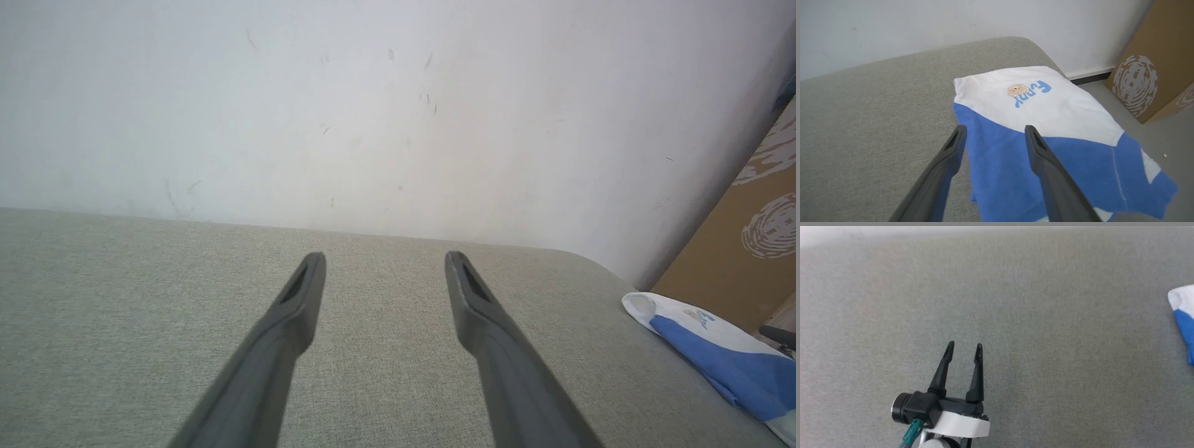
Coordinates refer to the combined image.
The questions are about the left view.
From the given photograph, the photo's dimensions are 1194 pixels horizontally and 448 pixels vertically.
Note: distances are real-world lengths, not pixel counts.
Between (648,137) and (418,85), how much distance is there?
593mm

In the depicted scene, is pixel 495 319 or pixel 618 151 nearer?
pixel 495 319

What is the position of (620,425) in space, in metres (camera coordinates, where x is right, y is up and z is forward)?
(0.192, -0.163, 0.255)

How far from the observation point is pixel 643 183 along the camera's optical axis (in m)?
0.788

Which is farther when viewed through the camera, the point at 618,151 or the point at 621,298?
the point at 618,151

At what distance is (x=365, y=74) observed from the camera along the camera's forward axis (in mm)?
508

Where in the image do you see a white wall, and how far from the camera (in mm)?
(373,112), 541 mm

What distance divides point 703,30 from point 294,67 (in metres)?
0.854

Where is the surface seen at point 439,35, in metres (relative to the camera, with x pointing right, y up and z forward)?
(0.068, 0.333, 0.505)

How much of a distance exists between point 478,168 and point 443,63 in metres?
0.216

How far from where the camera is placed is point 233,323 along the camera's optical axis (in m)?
0.250

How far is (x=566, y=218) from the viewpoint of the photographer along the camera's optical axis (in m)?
0.777

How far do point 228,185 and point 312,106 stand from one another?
205 mm

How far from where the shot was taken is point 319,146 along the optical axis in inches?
21.55

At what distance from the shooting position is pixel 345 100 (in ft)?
1.709

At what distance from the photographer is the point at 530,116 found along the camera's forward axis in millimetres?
617

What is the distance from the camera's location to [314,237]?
0.430 m

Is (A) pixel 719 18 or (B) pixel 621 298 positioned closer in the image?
(B) pixel 621 298

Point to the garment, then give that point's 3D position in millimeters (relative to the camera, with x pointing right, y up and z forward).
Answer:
[715,353], at (388, -145, 355)
